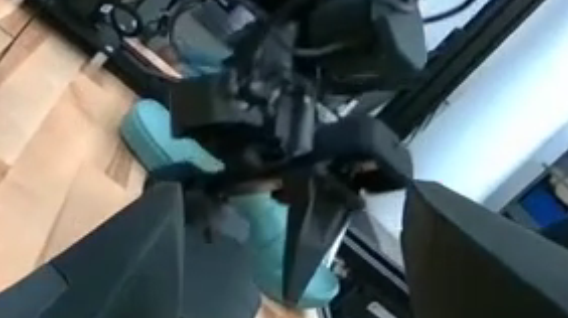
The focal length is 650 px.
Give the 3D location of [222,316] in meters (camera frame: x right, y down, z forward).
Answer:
(-0.037, 0.093, 0.397)

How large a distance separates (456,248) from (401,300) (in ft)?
2.725

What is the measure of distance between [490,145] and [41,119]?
4.625 meters

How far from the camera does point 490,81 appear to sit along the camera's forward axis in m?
4.795

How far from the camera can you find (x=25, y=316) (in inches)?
2.47

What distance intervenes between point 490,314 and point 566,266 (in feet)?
0.034

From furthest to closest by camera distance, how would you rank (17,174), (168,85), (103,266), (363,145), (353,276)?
(353,276) > (168,85) > (17,174) > (363,145) > (103,266)

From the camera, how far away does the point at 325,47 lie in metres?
0.449

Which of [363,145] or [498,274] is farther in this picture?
[363,145]

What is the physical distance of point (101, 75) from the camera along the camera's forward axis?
706 mm

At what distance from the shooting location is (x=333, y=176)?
404 mm

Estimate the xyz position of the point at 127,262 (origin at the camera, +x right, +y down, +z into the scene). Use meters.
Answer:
(-0.018, 0.012, 0.075)

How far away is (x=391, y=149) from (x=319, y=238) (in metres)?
0.071

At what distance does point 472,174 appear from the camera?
16.088 ft

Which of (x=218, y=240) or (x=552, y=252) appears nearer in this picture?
(x=552, y=252)

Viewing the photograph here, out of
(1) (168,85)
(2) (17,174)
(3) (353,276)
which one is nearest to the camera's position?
(2) (17,174)

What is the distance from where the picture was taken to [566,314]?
66mm

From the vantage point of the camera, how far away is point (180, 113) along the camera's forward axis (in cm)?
41.6

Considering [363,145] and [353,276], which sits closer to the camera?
[363,145]

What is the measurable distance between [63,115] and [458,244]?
524mm

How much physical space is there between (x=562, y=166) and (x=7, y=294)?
5196mm

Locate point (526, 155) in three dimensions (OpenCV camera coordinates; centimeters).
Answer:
(170.2, -3.1, 474.2)

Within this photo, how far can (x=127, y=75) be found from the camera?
738mm
